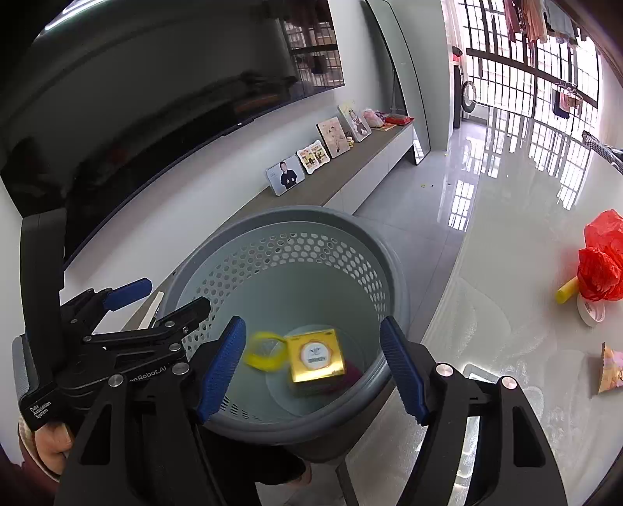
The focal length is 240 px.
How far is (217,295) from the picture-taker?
317mm

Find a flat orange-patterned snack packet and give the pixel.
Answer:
[609,368]

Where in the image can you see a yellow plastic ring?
(265, 350)

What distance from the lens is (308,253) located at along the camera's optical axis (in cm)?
33.5

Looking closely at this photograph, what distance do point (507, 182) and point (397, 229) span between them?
1.057 m

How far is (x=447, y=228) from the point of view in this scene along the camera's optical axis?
120.9 centimetres

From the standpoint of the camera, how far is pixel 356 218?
0.257m

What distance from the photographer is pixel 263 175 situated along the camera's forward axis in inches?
38.20

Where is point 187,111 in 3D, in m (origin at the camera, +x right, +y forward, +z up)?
(-0.367, 0.529, 0.453)

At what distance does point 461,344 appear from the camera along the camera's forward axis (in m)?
0.129

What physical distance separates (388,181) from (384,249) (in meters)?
1.570

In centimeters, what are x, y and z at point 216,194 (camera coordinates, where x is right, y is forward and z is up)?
(-35.9, 82.4, 26.6)

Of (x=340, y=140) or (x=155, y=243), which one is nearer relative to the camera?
(x=155, y=243)

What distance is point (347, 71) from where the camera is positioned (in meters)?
1.098

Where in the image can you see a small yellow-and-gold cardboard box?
[315, 360]

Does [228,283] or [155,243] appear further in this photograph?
[155,243]

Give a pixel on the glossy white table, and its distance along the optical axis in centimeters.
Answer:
(487, 241), 17.8 centimeters

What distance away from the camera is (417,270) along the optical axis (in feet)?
3.489

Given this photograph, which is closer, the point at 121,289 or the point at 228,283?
the point at 121,289

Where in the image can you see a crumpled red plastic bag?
[600, 269]

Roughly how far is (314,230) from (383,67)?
198.5 centimetres

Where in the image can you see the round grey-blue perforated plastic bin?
[296, 249]

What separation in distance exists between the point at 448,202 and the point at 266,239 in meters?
1.466
